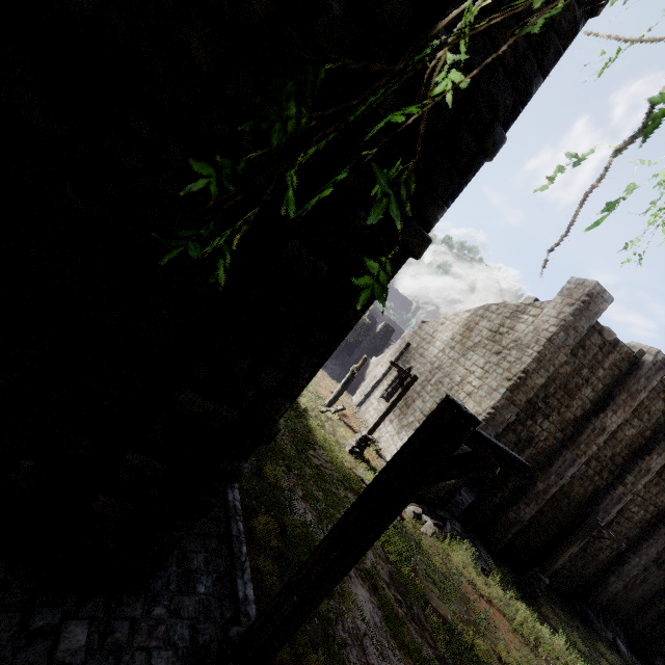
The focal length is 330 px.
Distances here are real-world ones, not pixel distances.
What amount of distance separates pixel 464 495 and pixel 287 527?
1656 centimetres

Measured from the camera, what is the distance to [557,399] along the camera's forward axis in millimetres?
15281

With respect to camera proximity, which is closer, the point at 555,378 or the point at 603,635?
the point at 555,378

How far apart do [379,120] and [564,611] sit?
2425 cm

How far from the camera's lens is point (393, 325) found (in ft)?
146

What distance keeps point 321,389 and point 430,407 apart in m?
7.31

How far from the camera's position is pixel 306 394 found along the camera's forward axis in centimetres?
1905

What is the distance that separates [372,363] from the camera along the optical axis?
26.5m

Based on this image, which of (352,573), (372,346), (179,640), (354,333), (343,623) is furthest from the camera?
(354,333)

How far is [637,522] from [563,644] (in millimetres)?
10356

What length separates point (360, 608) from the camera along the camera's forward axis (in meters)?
7.77

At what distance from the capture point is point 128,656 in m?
3.99

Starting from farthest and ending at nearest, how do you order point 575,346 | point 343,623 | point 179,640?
point 575,346 > point 343,623 > point 179,640

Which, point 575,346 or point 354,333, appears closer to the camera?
point 575,346

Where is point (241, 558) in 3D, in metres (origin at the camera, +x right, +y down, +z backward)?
(-1.63, 4.05, -5.95)

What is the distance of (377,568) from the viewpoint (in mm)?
9539

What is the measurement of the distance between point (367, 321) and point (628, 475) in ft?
66.6

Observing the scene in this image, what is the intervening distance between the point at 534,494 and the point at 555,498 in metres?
1.78

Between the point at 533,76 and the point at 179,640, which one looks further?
the point at 179,640

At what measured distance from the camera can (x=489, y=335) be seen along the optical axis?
17.4m

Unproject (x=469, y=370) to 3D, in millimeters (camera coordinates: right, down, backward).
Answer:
(7089, 1968, -17250)

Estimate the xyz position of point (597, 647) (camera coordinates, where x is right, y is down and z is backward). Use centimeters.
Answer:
(1258, 1495, -1576)

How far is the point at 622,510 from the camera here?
18.0 metres
